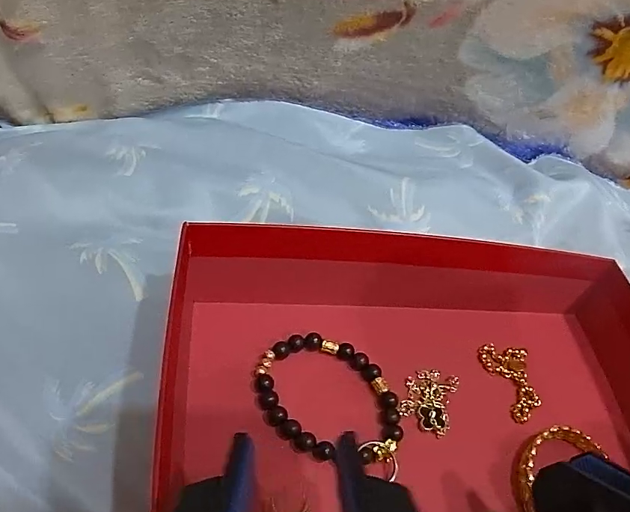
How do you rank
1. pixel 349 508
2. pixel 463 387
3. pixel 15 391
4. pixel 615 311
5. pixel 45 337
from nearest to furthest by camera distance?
pixel 349 508 < pixel 15 391 < pixel 45 337 < pixel 463 387 < pixel 615 311

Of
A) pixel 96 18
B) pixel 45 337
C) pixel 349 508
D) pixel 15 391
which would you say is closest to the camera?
pixel 349 508

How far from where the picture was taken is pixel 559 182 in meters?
0.294

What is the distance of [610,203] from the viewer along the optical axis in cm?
32.3

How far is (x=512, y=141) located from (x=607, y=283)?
0.555 feet

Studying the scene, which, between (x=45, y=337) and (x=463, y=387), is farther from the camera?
(x=463, y=387)

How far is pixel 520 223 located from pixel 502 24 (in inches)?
5.79

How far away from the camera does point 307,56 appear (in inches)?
12.38

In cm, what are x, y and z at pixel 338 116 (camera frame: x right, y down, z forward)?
(1.8, -10.7, 34.2)

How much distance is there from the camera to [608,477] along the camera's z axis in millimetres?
116

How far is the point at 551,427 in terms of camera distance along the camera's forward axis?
19.1 centimetres

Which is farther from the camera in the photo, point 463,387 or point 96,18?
point 96,18

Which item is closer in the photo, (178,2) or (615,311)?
(615,311)

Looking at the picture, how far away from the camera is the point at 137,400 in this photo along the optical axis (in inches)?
6.81

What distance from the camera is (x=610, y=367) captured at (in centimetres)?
22.5

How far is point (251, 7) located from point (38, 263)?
0.698 feet

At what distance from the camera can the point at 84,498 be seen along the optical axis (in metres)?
0.138

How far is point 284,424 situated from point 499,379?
0.114 m

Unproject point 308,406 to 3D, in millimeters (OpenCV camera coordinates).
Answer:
(-2, 63, 186)

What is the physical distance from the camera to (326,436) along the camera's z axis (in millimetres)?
177

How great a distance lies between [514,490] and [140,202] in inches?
9.74

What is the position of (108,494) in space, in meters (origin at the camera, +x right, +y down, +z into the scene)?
(-0.077, 0.086, 0.141)

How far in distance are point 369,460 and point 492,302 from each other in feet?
0.393
